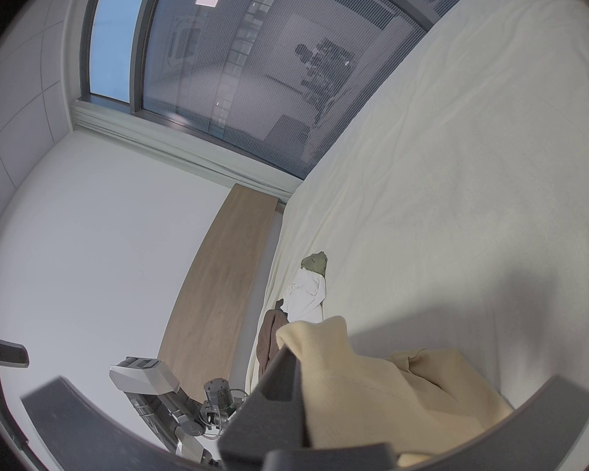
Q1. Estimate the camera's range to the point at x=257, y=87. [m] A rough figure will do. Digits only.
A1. 0.96

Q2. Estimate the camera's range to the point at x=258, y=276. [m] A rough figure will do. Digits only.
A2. 1.15

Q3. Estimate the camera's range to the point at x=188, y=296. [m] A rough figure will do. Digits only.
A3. 0.92

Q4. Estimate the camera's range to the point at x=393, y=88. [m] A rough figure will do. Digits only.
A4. 0.54

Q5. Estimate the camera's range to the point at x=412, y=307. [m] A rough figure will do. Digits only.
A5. 0.24

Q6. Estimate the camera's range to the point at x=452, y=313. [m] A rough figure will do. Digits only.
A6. 0.18

